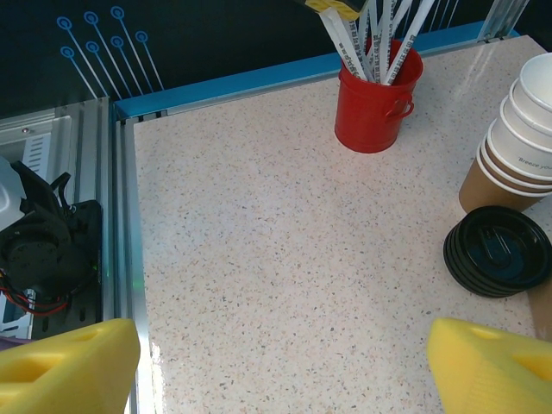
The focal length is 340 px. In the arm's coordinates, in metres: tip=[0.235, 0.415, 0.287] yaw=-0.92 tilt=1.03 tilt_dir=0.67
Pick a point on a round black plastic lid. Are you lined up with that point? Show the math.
Round black plastic lid: at (501, 243)
Spot straight below the gripper: (289, 400)
Gap right in the picture ≈ 0.225 m
Gap up in the picture ≈ 0.140 m
Picture right, in the arm's axes = (cos(yaw), sin(yaw)) = (cos(-0.92), sin(-0.92)) = (0.606, -0.796)
Picture up, in the arm's axes = (-sin(yaw), cos(yaw)) = (0.796, 0.606)
Move = gap right * picture right + gap up * picture up = 0.225 * (0.606, -0.796) + 0.140 * (0.796, 0.606) = (0.248, -0.094) m
Goal = tip + move = (0.235, 0.415) + (0.248, -0.094) = (0.483, 0.321) m
Length of the move = sqrt(0.248^2 + (-0.094)^2) = 0.265 m
Lined up (within 0.02 m)? 0.265 >= 0.02, so no
